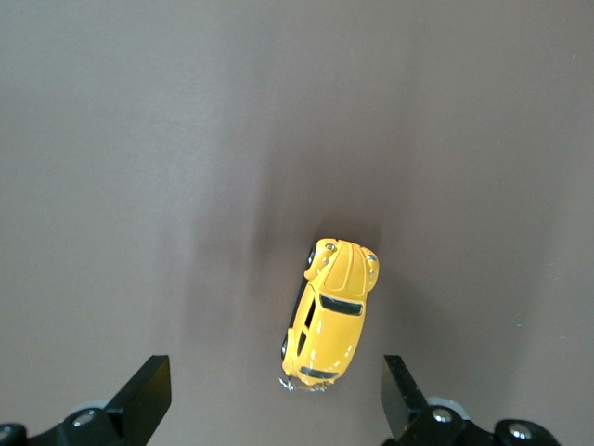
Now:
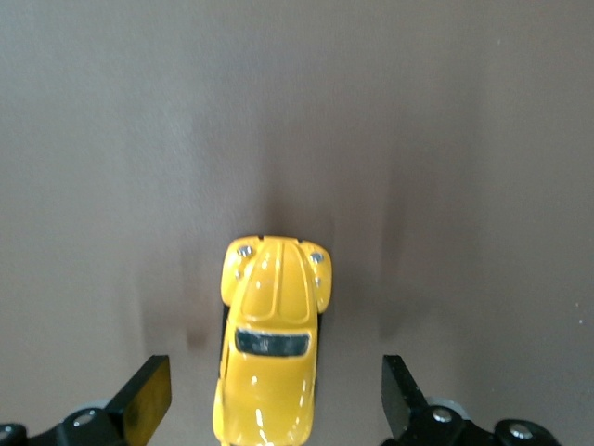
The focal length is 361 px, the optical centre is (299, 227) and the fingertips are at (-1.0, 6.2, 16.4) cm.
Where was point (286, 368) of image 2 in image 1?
[347, 320]
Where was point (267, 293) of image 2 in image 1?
[342, 275]
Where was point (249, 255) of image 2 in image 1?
[333, 250]
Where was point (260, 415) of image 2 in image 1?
[327, 347]
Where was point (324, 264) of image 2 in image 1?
[376, 262]
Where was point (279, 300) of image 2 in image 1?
[348, 280]
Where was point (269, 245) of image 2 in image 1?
[344, 245]
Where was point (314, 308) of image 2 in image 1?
[367, 289]
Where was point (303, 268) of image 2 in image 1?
[364, 262]
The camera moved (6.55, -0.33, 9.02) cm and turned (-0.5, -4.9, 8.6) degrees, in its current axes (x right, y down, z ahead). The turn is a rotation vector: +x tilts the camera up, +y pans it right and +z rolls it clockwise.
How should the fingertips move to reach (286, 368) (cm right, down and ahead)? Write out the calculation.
In image 1: (347, 320)
Lens distortion: small
With the camera's turn undone = (347, 320) rotated by (0.5, 4.9, -8.6) degrees = (392, 308)
Parallax in x = 392 - 286 = 106 px
Pixels from centre = 392 - 299 = 93 px
Depth = (focal length * move right - pixels from centre * move ahead) / parallax = (361 * 6.55 - 93 * 9.02) / 106 = (2364.55 - 838.86) / 106 = 1525.69 / 106 = 14.4 cm
Right of the camera = (x - centre x) * depth / focal length = (286 - 299) * 14.4 / 361 = -0.5 cm
Down from the camera = (y - centre y) * depth / focal length = (368 - 227) * 14.4 / 361 = 5.6 cm
From the fingertips = (right, down, depth) - fingertips = (-0.5, 5.6, 14.4) - (-1.0, 6.2, 16.4) = (0.5, -0.6, -2.0) cm
Between the fingers? yes
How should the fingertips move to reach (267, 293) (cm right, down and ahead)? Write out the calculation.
In image 1: (342, 275)
Lens distortion: small
With the camera's turn undone = (342, 275) rotated by (0.5, 4.9, -8.6) degrees = (380, 263)
Parallax in x = 380 - 267 = 113 px
Pixels from centre = 380 - 299 = 81 px
Depth = (focal length * move right - pixels from centre * move ahead) / parallax = (361 * 6.55 - 81 * 9.02) / 113 = (2364.55 - 730.62) / 113 = 1633.93 / 113 = 14.5 cm
Right of the camera = (x - centre x) * depth / focal length = (267 - 299) * 14.5 / 361 = -1.3 cm
Down from the camera = (y - centre y) * depth / focal length = (293 - 227) * 14.5 / 361 = 2.7 cm
From the fingertips = (right, down, depth) - fingertips = (-1.3, 2.7, 14.5) - (-1.0, 6.2, 16.4) = (-0.3, -3.5, -1.9) cm
Between the fingers? no
